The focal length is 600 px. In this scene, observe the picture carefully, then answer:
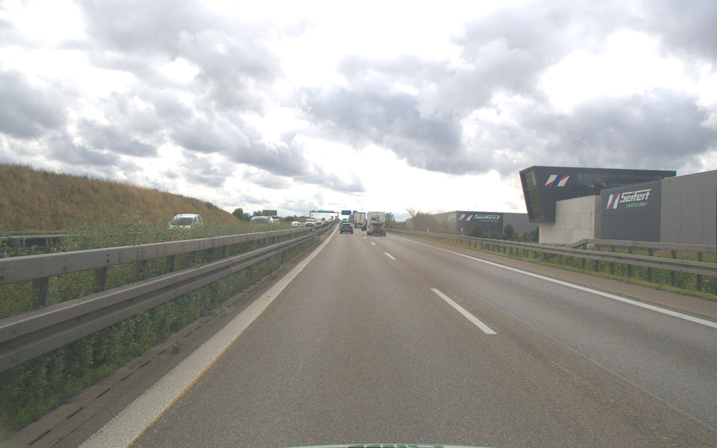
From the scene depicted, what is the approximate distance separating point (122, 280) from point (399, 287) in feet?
27.8

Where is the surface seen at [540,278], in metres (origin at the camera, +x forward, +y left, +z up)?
(17.73, -5.19, -1.62)

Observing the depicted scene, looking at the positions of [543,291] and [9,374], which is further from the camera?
[543,291]

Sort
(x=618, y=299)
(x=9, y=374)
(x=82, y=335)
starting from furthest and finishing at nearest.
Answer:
1. (x=618, y=299)
2. (x=82, y=335)
3. (x=9, y=374)

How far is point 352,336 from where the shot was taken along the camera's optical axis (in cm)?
822

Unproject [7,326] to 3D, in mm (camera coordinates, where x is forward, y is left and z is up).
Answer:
(4519, 2676, -756)

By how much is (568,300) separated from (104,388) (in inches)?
375

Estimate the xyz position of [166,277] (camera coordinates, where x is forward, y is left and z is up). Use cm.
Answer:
(849, 279, -76)

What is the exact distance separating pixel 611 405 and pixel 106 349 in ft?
15.7

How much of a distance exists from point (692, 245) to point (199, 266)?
1287 cm

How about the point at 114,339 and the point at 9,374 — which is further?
the point at 114,339

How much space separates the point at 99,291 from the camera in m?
6.77

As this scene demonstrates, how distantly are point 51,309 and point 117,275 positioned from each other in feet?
8.35

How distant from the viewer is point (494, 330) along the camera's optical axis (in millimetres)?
8927

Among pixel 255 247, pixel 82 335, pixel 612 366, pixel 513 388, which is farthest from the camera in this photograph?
pixel 255 247

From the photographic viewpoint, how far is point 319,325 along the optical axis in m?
9.12

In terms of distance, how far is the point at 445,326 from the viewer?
9.19 m

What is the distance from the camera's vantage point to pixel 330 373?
6.18 metres

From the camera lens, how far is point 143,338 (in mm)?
6995

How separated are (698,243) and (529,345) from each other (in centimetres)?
1034

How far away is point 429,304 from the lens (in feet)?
38.0

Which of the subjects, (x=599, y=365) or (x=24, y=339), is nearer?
(x=24, y=339)

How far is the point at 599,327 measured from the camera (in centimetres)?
931
